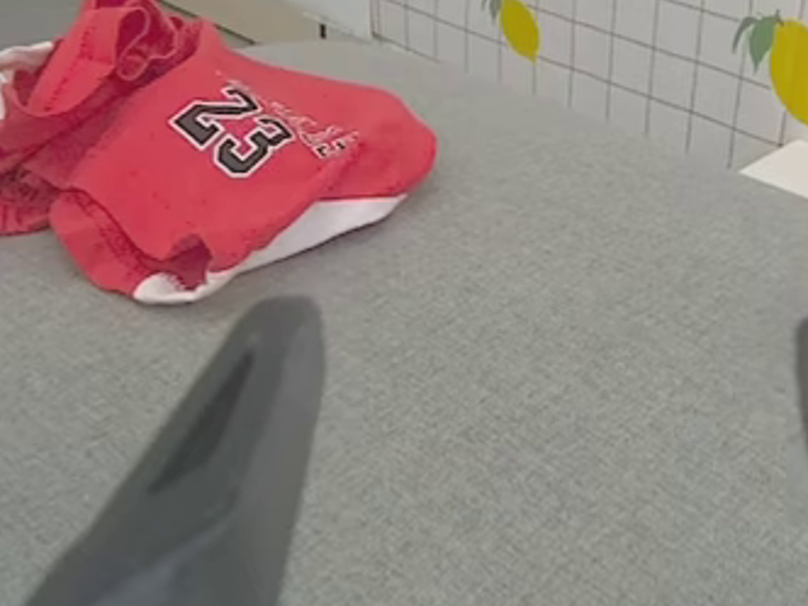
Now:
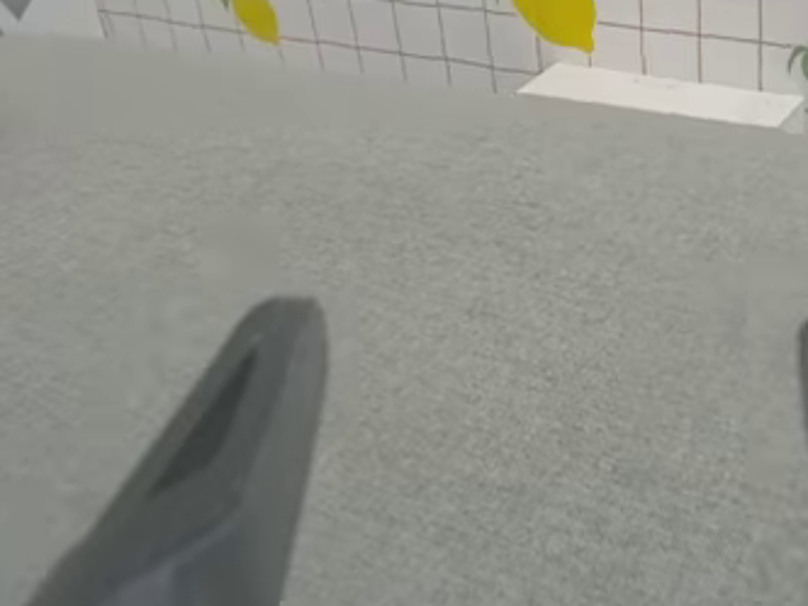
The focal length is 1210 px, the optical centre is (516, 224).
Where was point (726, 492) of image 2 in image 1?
out of view
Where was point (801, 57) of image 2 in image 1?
out of view
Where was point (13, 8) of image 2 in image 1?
out of view
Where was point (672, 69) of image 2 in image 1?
out of view
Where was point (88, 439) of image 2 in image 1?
[613, 473]
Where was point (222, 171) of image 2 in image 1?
[653, 255]
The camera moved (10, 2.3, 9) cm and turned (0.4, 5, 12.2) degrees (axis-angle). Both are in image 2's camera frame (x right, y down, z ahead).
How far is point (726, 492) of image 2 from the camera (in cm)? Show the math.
Match in image 1: out of view, so can't triangulate
Depth ≈ 21.5 cm
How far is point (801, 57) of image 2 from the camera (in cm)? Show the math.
Match in image 1: out of view, so can't triangulate
Depth ≈ 86.8 cm
